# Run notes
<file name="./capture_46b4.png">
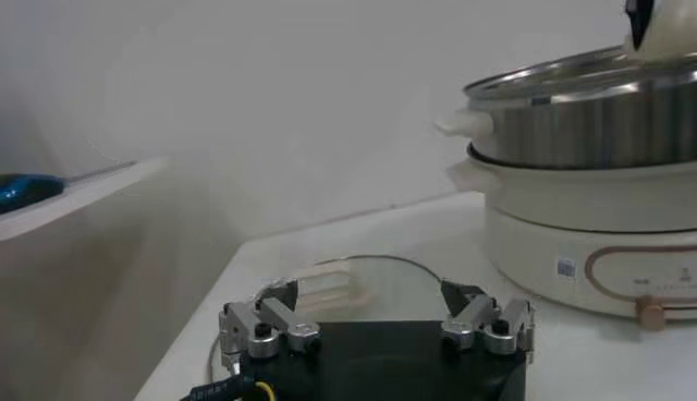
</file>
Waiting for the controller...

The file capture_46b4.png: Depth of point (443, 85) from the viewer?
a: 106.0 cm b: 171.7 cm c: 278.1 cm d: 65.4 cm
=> d
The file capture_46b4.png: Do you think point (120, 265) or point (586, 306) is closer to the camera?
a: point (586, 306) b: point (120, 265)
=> a
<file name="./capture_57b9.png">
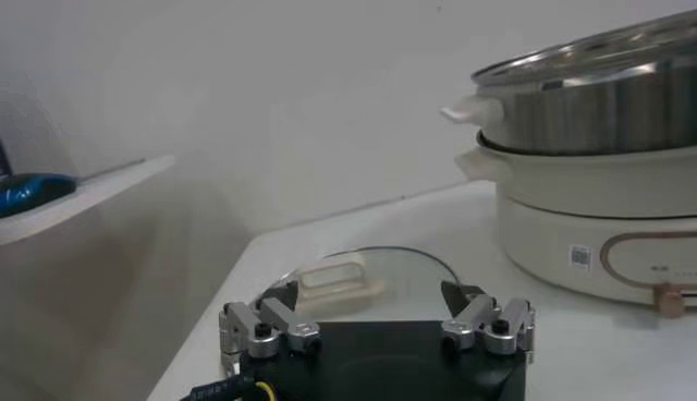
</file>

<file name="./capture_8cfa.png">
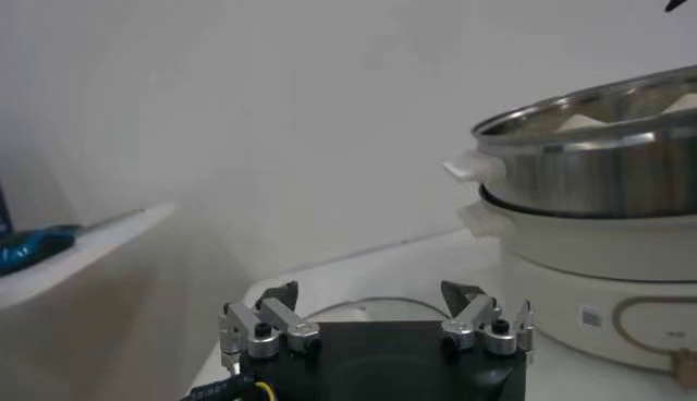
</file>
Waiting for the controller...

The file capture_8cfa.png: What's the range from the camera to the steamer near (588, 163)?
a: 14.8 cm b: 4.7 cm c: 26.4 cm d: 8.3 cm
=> c
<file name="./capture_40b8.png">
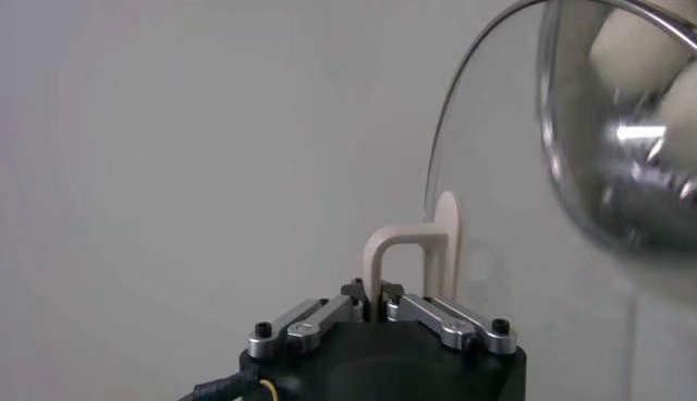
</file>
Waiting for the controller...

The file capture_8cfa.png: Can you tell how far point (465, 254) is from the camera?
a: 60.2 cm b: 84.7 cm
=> a
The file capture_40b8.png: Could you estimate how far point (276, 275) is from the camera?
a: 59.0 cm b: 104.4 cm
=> a
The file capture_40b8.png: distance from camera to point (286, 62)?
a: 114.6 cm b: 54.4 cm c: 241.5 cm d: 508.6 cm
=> b
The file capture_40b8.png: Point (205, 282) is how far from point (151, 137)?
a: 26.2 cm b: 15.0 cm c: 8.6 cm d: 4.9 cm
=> a
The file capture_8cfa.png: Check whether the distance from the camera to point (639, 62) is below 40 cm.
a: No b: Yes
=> a
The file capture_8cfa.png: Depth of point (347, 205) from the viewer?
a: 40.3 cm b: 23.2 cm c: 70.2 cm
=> c
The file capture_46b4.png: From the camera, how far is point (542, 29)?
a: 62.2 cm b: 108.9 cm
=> a
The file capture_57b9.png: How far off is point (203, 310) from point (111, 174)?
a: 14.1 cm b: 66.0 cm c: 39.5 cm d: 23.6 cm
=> c
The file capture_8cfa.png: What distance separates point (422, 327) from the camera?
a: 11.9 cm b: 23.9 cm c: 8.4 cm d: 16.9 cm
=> d
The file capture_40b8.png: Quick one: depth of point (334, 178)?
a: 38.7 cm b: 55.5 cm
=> b
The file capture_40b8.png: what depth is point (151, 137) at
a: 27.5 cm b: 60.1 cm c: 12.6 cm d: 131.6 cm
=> b
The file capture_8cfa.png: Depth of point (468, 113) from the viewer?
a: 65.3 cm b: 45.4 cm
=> a
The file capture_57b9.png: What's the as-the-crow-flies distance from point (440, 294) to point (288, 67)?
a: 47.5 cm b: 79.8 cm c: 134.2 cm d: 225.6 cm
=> a
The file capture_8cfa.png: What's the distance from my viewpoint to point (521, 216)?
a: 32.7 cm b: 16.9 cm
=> a
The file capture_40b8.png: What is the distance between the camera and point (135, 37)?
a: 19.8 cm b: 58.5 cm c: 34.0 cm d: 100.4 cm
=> b
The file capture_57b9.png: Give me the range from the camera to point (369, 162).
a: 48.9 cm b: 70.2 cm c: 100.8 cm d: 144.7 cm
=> b
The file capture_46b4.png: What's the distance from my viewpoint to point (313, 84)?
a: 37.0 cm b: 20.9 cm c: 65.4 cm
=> c
